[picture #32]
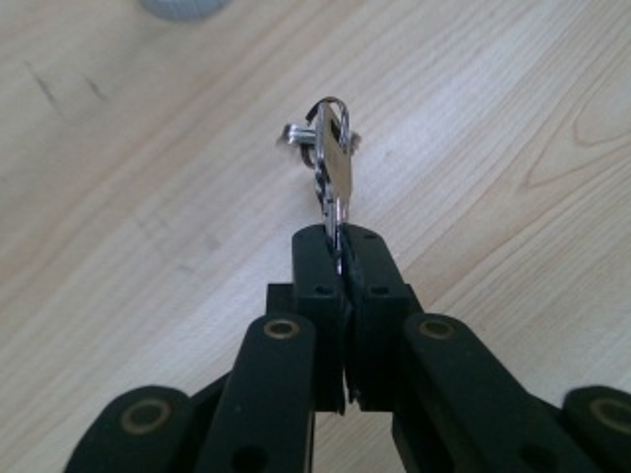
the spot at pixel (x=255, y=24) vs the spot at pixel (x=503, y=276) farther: the spot at pixel (x=255, y=24)
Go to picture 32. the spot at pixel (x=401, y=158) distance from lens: 0.185m
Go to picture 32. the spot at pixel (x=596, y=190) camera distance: 0.177m
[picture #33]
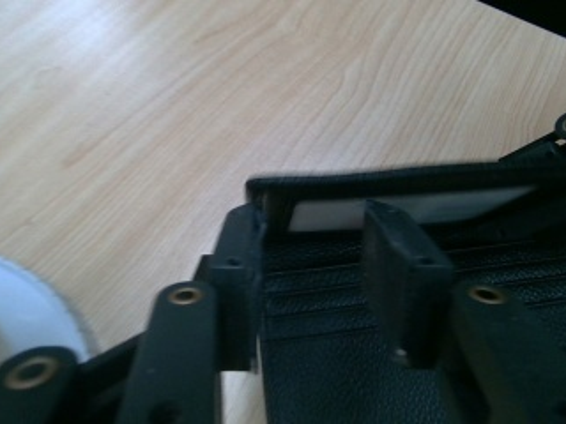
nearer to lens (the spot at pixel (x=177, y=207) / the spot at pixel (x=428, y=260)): the spot at pixel (x=428, y=260)
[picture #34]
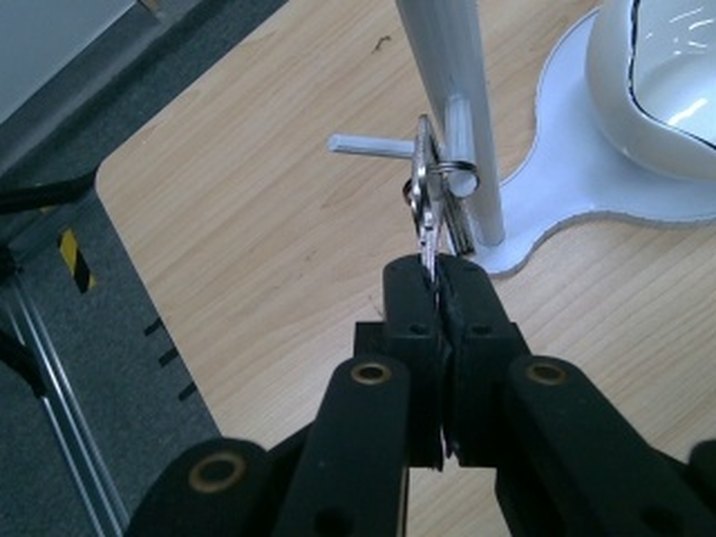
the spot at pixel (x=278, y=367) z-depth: 0.360m
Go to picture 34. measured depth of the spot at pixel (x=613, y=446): 0.055m
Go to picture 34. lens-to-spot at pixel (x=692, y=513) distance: 0.046m
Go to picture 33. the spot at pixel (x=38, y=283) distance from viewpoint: 0.164m
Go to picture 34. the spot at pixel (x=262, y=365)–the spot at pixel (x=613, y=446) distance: 0.329m
